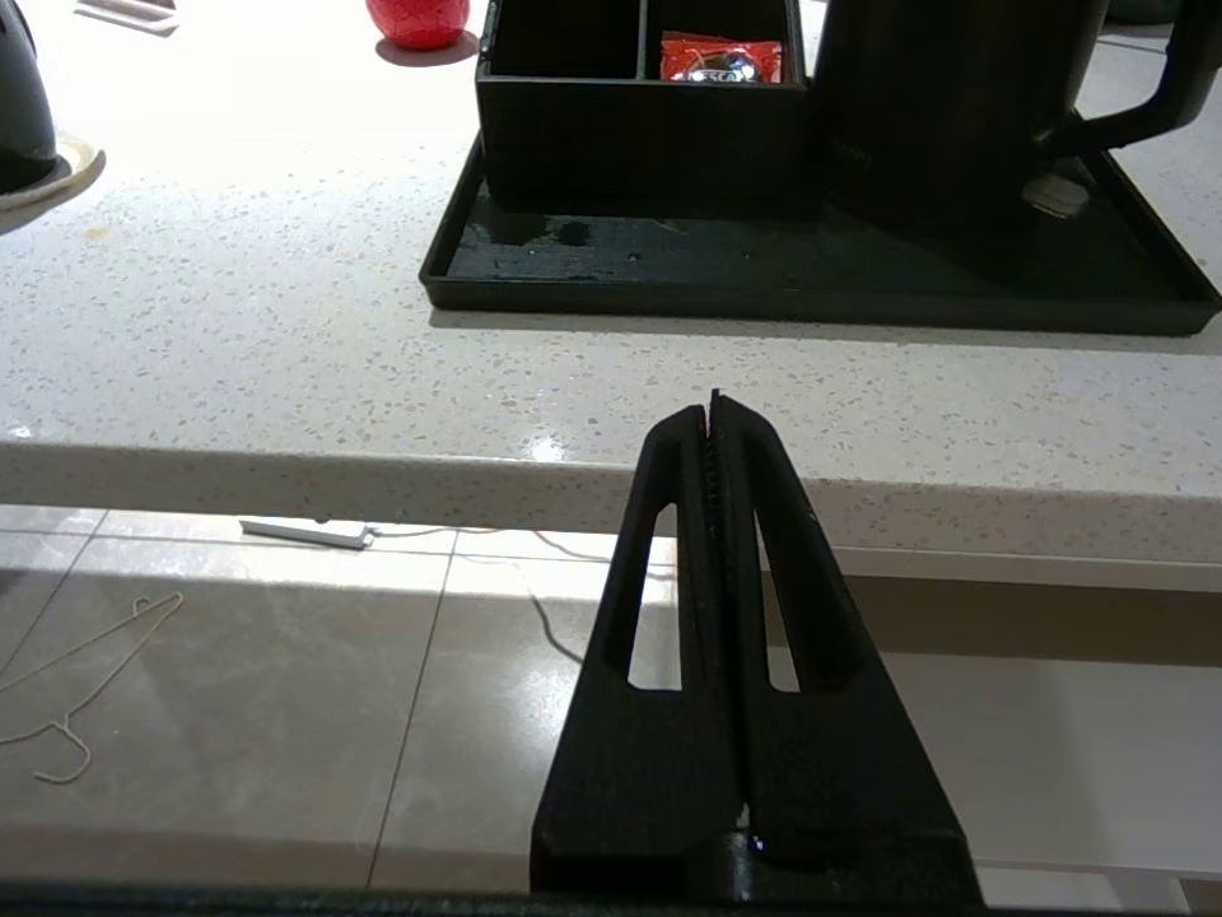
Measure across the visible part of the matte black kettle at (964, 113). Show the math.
True size ≈ 16.7 cm
Endpoints: (815, 113), (1197, 113)
Size in the image = 1197 − 815 = 382 px
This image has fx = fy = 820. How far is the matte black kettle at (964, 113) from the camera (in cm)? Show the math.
Depth = focal length × true size ÷ size in the image = 820 × 16.7 ÷ 382 = 35.8 cm
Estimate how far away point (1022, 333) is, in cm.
34.9
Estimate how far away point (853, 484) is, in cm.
29.7
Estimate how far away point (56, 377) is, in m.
0.330
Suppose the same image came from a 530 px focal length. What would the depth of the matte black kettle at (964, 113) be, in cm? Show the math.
Depth = focal length × true size ÷ size in the image = 530 × 16.7 ÷ 382 = 23.2 cm
